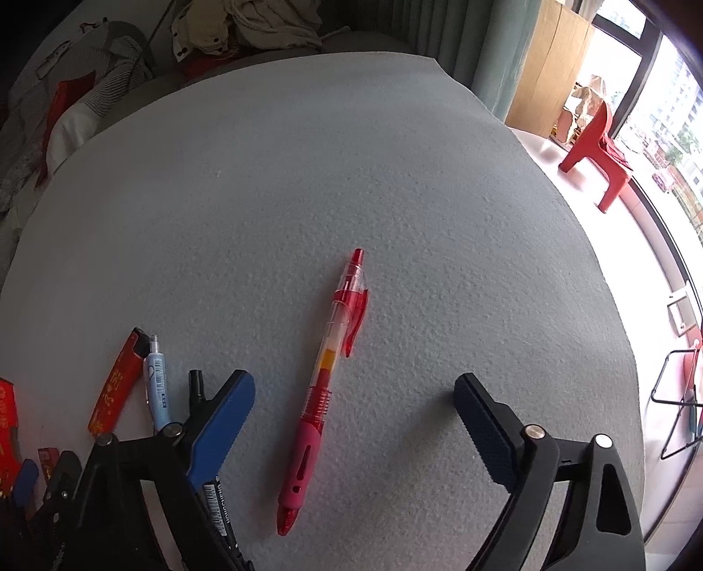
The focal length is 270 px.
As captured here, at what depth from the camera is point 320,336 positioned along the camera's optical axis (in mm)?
125

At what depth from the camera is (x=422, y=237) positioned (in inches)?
5.81

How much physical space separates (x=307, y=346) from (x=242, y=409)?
4.2 cm

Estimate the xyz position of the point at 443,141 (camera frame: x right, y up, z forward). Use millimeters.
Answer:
(76, 133, 189)

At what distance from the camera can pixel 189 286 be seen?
133 millimetres

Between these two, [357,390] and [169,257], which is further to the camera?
[169,257]

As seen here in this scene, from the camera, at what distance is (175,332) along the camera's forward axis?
4.83 inches

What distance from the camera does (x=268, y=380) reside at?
0.116 meters

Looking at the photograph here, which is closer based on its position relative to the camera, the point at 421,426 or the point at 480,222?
the point at 421,426

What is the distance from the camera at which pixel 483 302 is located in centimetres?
13.3

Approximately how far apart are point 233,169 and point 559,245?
0.809ft

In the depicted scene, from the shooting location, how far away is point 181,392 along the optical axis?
11.1 cm

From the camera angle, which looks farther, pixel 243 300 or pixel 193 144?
pixel 193 144

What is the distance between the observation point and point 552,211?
165 mm

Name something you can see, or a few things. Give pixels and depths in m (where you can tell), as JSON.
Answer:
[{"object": "red pen", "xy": [325, 387], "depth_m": 0.110}, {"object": "red plastic chair", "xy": [597, 145]}, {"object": "blue pen", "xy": [158, 387], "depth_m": 0.101}, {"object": "lighter", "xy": [117, 387]}]

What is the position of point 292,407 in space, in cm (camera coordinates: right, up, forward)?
(-2.7, -4.7, 11.1)

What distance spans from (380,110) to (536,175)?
0.155m

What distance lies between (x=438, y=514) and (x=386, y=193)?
0.182 metres
